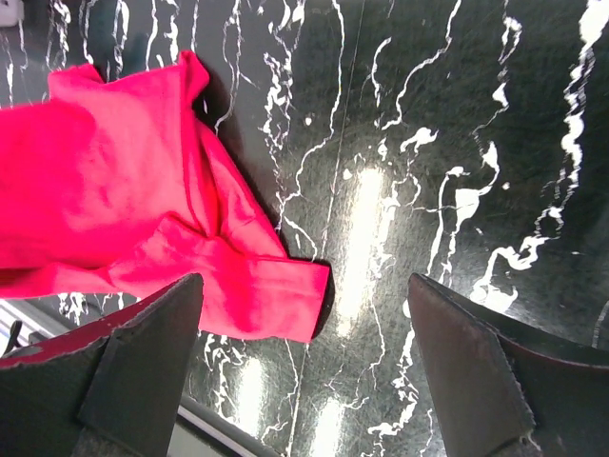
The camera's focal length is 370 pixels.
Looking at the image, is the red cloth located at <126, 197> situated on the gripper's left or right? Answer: Left
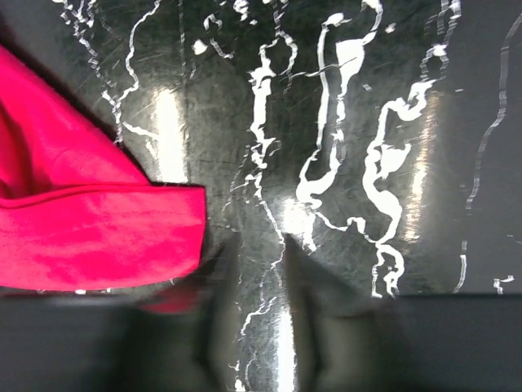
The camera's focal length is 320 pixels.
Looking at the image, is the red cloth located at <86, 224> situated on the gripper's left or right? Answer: Left
